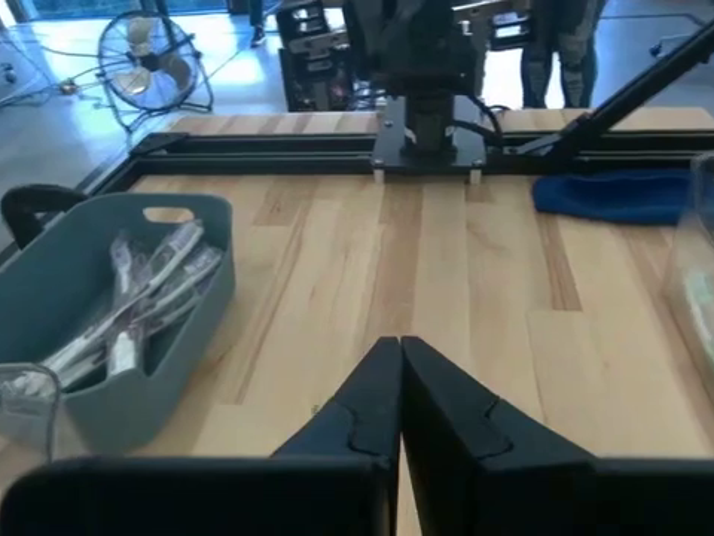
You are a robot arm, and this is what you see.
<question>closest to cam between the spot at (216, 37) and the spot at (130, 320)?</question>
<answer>spot at (130, 320)</answer>
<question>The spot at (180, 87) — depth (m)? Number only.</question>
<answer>3.15</answer>
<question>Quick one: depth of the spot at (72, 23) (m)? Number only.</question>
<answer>4.45</answer>
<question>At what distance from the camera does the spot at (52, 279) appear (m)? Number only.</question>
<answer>0.37</answer>
